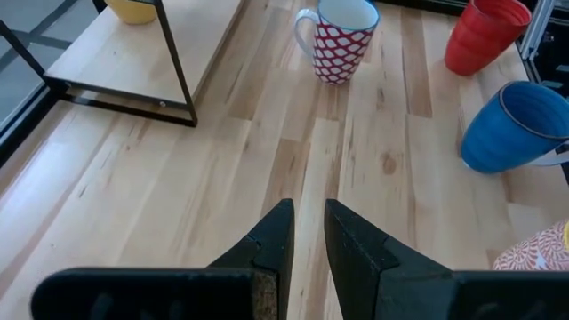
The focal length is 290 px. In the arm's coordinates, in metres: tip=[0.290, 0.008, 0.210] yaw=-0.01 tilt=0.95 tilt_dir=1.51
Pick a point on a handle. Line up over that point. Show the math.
Handle: at (307, 13)
Going straight down, the gripper lands at: (283, 303)
Error right in the picture ~ 0.025 m
Error up in the picture ~ 0.348 m
Picture right, in the arm's axes = (cos(yaw), sin(yaw)) = (cos(-0.01), sin(-0.01)) = (1.000, -0.010)
Picture up, in the arm's axes = (-sin(yaw), cos(yaw)) = (0.010, 1.000)
Move = error right * picture right + error up * picture up = 0.025 * (1.000, -0.010) + 0.348 * (0.010, 1.000) = (0.028, 0.348) m
Target = tip + move = (0.290, 0.008) + (0.028, 0.348) = (0.318, 0.356) m
Distance to move = sqrt(0.028**2 + 0.348**2) = 0.349 m
Lined up before the move (within 0.02 m)? 0.349 >= 0.02, so no
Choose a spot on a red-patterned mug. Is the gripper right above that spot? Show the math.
Red-patterned mug: at (344, 18)
Going straight down, the gripper lands at: (283, 303)
Error right in the picture ~ 0.079 m
Error up in the picture ~ 0.357 m
Picture right, in the arm's axes = (cos(yaw), sin(yaw)) = (cos(-0.01), sin(-0.01)) = (1.000, -0.010)
Picture up, in the arm's axes = (-sin(yaw), cos(yaw)) = (0.010, 1.000)
Move = error right * picture right + error up * picture up = 0.079 * (1.000, -0.010) + 0.357 * (0.010, 1.000) = (0.083, 0.356) m
Target = tip + move = (0.290, 0.008) + (0.083, 0.356) = (0.373, 0.364) m
Distance to move = sqrt(0.083**2 + 0.356**2) = 0.366 m
Lined up (within 0.02 m)? 0.366 >= 0.02, so no
